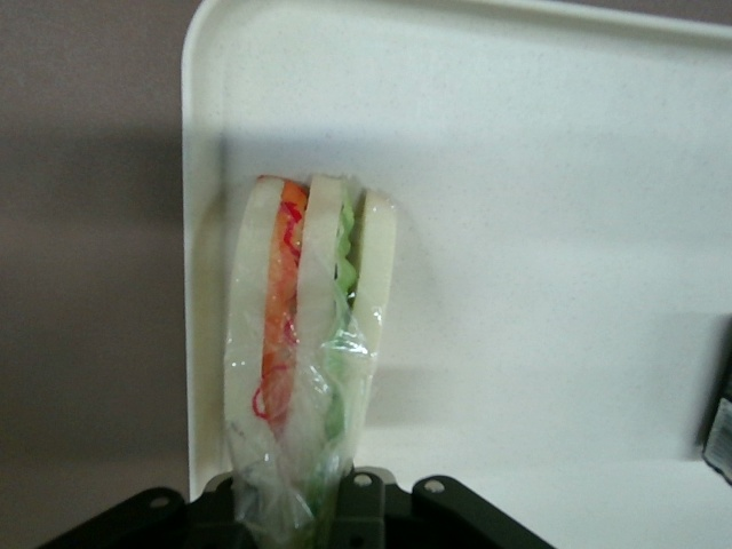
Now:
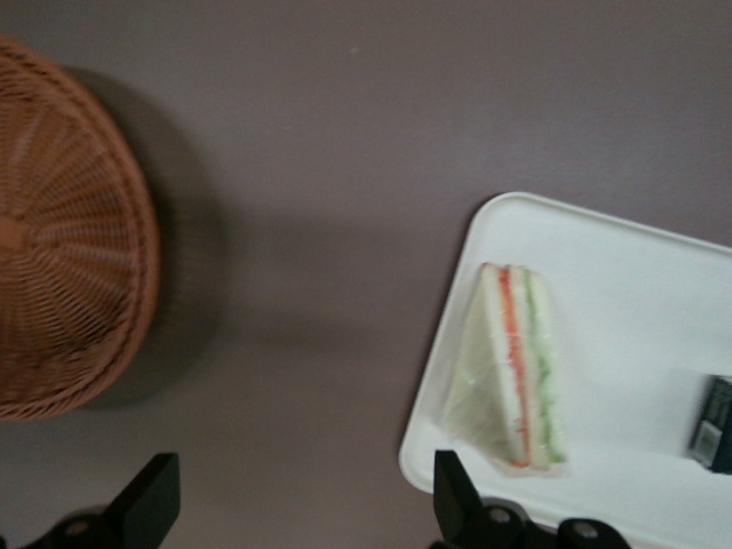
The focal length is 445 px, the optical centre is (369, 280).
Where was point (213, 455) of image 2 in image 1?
out of view
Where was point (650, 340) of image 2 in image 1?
[617, 267]
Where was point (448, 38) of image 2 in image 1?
out of view
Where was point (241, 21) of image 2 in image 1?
out of view
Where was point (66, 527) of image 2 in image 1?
on the gripper
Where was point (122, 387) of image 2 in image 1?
out of view
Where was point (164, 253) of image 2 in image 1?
out of view
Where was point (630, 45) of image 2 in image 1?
out of view
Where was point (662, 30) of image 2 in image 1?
out of view
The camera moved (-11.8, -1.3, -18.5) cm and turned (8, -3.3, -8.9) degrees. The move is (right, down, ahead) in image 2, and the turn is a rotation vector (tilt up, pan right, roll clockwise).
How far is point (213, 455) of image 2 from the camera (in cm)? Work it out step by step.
In image 1: out of view, so can't triangulate
Estimated depth ~ 41.1 cm
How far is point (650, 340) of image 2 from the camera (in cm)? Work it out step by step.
In image 1: (617, 267)
Lens distortion: small
Without the rotation = (617, 267) rotated by (-8, 3.3, 8.9) degrees = (649, 372)
Shift in y = 372 - 340 = 32 px
Pixels from centre = 372 - 280 = 92 px
Depth = (focal length * move down - pixels from centre * move ahead) / shift = (445 * (-1.3) - 92 * (-18.5)) / 32 = (-578.5 - (-1702)) / 32 = 1123.5 / 32 = 35.1 cm
